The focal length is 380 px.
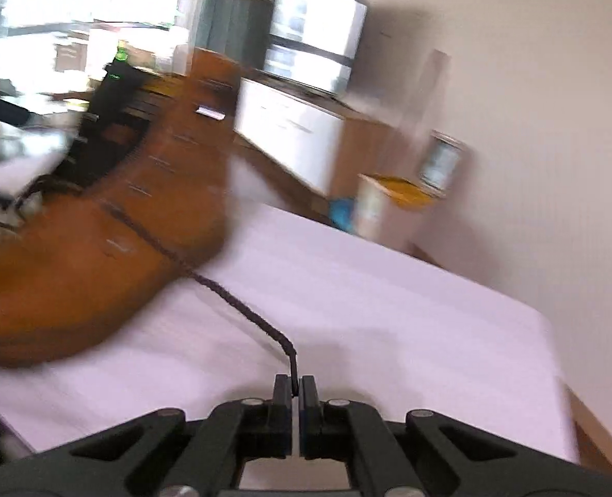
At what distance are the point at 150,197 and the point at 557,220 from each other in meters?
1.496

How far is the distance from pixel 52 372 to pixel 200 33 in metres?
3.667

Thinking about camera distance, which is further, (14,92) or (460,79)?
(14,92)

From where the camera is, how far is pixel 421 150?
186.9cm

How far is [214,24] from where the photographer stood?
305.8 centimetres

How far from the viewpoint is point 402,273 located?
0.394 meters

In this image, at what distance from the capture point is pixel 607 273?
3.559ft

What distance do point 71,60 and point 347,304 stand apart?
11.615 feet

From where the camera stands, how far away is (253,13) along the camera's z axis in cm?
289.9

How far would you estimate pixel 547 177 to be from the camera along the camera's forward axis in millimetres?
1292

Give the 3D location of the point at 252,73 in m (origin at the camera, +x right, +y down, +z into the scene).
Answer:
(-0.459, -1.570, 3.149)

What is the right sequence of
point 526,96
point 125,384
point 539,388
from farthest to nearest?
1. point 526,96
2. point 539,388
3. point 125,384

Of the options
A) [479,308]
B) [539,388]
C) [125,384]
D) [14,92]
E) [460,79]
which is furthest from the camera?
[14,92]

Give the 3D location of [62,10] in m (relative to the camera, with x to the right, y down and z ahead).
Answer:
(-2.299, -2.437, 2.640)

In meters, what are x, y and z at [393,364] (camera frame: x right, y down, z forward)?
(0.064, 0.083, 0.264)

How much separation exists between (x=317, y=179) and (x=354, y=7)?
1063mm

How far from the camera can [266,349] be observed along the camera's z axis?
0.824ft

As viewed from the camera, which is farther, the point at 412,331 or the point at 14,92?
the point at 14,92

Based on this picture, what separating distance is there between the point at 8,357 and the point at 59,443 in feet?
0.212

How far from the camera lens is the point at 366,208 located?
1.776 metres

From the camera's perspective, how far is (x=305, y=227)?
1.478ft

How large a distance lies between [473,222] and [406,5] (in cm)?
129.8

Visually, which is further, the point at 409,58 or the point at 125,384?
the point at 409,58
